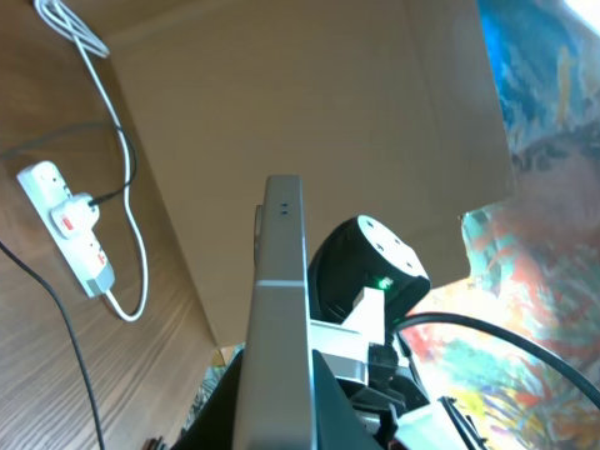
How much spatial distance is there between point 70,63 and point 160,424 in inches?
25.95

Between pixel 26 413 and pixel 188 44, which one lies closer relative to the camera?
pixel 26 413

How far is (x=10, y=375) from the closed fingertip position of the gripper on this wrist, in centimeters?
46.7

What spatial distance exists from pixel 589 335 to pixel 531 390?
1.674 feet

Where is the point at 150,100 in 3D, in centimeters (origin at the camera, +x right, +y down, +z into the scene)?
(-33.7, -28.0, 89.6)

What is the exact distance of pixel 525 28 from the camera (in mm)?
2099

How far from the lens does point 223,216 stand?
953mm

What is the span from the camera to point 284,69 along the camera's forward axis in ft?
2.855

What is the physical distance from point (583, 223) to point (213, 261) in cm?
216.0

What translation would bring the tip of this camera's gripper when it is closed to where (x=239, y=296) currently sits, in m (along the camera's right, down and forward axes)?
(-0.146, 0.144, 0.906)

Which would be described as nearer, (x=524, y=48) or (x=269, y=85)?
(x=269, y=85)

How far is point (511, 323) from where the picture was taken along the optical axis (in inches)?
95.73

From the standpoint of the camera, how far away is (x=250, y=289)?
39.17 inches

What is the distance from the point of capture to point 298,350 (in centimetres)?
6.2

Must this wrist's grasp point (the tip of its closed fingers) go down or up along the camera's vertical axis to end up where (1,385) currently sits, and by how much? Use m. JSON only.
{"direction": "down", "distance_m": 0.135}

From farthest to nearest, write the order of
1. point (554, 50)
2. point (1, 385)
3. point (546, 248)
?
point (546, 248) → point (554, 50) → point (1, 385)

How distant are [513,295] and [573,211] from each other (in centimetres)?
55.9

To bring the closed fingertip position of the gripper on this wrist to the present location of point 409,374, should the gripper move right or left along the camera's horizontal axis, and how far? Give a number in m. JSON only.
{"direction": "right", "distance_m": 0.088}

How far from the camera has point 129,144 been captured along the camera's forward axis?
0.848 metres

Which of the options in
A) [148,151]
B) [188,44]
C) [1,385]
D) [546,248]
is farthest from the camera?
[546,248]

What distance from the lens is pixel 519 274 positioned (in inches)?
92.58

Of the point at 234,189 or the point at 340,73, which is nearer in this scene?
the point at 340,73

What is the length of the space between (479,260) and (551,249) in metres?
0.387

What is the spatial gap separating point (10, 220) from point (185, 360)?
47.1 cm

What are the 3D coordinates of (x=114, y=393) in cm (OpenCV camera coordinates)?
(-27.3, 24.7, 58.1)

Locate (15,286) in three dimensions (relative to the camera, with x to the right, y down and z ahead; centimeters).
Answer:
(-33.6, 7.3, 46.0)

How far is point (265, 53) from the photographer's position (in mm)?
863
